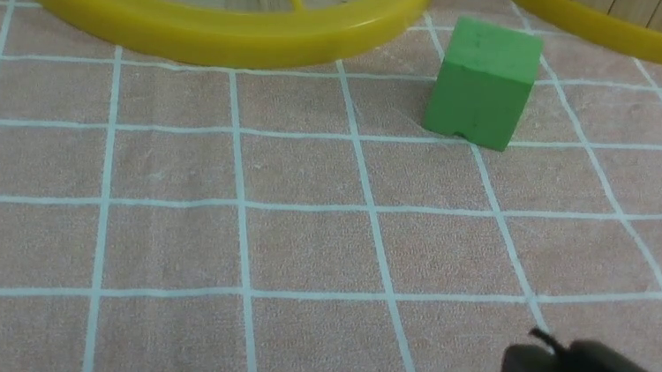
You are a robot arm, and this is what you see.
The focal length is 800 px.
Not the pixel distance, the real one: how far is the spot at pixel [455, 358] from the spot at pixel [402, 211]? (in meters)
0.063

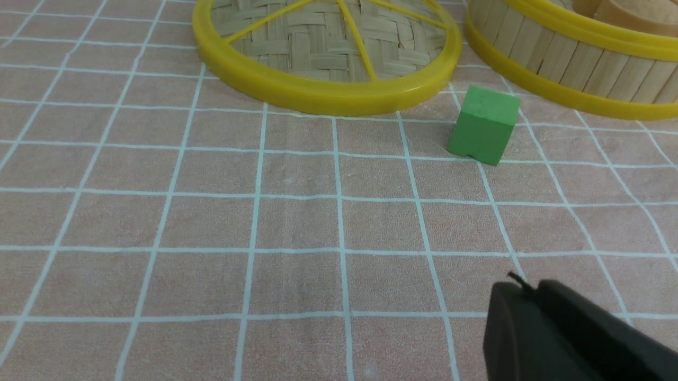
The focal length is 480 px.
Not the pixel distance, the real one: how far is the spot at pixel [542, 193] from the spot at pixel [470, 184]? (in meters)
0.047

